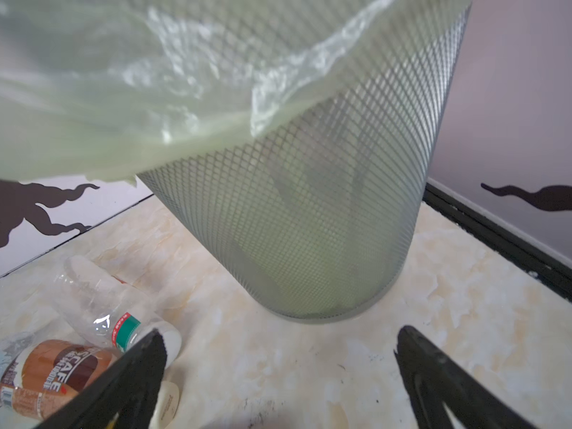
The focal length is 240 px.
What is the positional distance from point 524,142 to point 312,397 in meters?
0.302

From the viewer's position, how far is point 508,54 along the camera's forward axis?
21.6cm

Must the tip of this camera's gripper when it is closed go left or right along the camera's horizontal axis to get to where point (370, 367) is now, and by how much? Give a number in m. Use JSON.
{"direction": "right", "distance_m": 0.075}

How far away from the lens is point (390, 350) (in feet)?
0.704

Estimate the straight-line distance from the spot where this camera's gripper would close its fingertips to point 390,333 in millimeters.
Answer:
168

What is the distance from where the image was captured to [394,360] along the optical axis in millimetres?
209

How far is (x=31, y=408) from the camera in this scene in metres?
0.215

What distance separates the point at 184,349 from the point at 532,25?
0.422 meters

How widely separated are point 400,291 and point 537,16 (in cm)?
23.9

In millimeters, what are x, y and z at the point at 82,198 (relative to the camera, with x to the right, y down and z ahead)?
(-414, -31, 475)

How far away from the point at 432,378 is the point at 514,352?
181 millimetres

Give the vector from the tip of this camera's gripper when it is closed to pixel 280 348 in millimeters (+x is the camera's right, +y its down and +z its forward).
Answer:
(-2, 74, 142)

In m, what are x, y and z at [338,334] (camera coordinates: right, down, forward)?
(0.048, 0.106, 0.233)

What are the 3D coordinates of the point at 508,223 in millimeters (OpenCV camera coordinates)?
(268, 10, 298)

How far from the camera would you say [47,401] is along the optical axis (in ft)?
0.700

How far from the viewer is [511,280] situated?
0.223m

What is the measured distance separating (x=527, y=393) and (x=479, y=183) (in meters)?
0.214

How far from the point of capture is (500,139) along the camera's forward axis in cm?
26.0

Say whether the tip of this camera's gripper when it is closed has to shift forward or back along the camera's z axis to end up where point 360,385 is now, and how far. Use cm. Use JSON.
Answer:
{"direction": "forward", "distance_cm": 10.8}

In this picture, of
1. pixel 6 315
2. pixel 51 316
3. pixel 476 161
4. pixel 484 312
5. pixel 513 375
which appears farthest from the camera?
pixel 6 315

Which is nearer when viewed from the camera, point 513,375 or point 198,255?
point 513,375

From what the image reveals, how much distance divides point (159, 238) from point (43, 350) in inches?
7.15

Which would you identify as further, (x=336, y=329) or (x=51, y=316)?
(x=51, y=316)

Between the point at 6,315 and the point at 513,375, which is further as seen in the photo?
the point at 6,315

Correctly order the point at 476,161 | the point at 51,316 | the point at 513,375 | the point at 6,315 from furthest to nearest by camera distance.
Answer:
the point at 6,315 → the point at 51,316 → the point at 476,161 → the point at 513,375

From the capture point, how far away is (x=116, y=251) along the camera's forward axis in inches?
15.76

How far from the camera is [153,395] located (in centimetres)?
8.8
